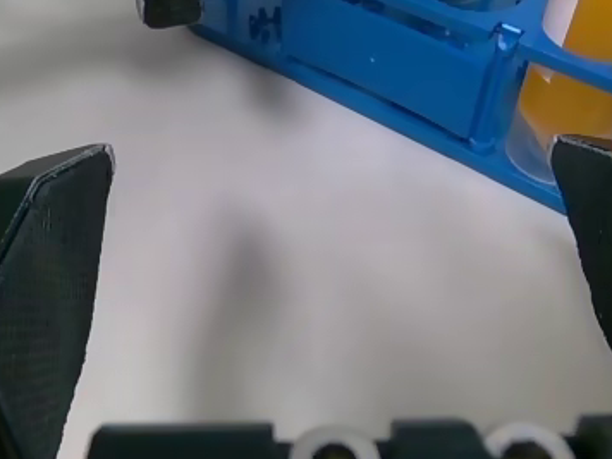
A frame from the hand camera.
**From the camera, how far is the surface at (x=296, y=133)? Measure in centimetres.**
It's about 20.5cm away.

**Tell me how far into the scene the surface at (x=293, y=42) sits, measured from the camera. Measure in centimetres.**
About 21.1cm.

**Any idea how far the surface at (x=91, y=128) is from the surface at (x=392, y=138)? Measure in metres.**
0.092m

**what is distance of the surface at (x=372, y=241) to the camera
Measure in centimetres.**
Depth: 17.8cm.

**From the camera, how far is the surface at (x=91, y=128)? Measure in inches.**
Its depth is about 8.0in.

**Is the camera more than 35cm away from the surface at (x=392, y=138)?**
No.

